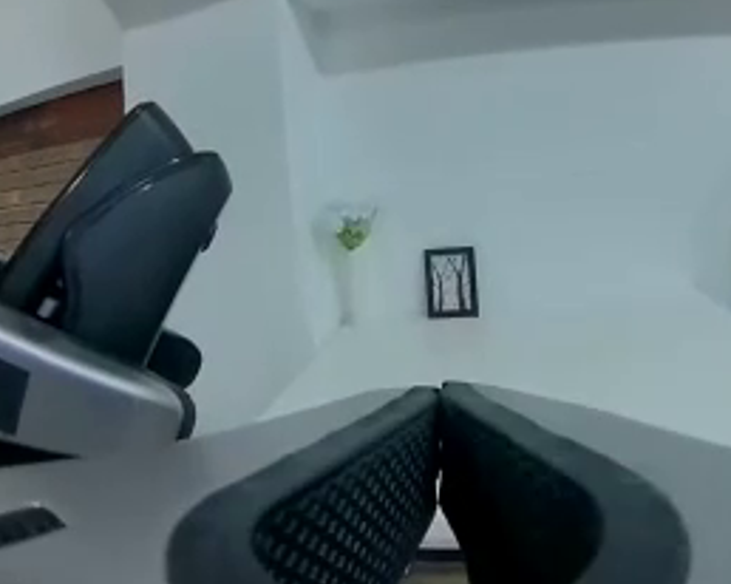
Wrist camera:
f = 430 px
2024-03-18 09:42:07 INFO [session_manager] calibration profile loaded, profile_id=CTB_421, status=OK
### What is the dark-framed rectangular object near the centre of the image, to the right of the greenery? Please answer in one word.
Picture

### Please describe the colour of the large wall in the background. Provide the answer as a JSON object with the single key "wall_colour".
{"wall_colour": "white"}

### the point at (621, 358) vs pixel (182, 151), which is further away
the point at (621, 358)

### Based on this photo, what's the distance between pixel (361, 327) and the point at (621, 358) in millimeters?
approx. 534 millimetres

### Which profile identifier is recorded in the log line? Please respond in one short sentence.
The recorded profile identifier is CTB_421.

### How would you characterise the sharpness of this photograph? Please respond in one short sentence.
The photograph is rather soft and slightly blurred, with little fine detail.

